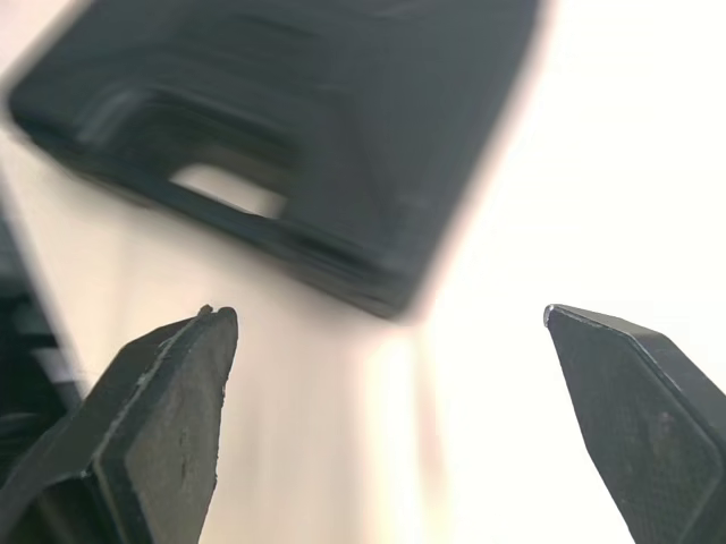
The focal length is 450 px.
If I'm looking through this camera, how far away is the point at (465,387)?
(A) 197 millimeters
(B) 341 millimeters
(A) 197 millimeters
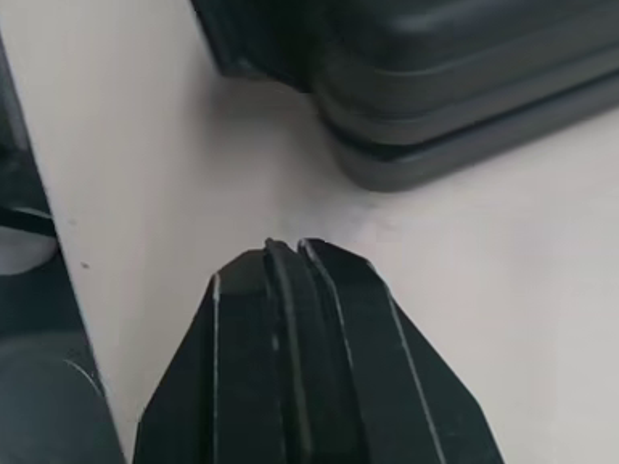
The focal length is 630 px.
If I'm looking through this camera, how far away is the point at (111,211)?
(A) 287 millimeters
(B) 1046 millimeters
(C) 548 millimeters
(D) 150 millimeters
(D) 150 millimeters
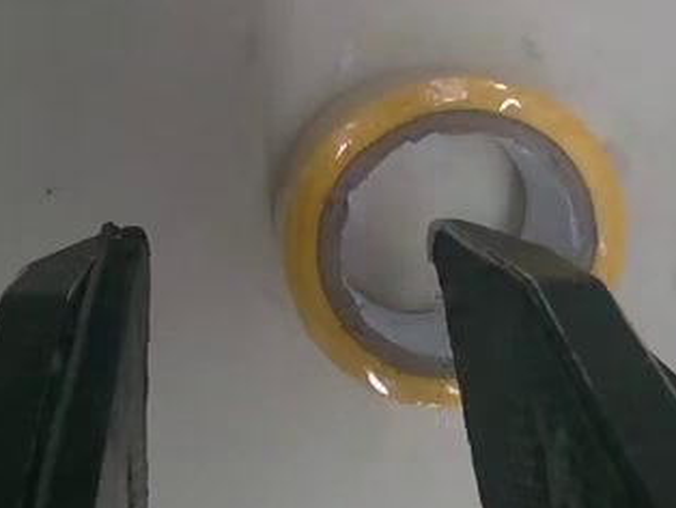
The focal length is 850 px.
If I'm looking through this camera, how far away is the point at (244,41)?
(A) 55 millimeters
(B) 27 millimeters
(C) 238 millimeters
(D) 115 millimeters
(D) 115 millimeters
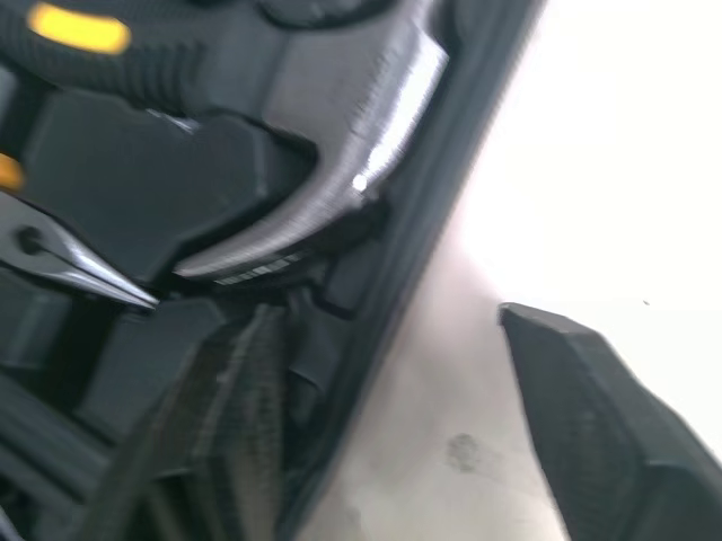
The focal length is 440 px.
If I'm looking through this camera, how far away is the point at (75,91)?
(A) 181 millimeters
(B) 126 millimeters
(B) 126 millimeters
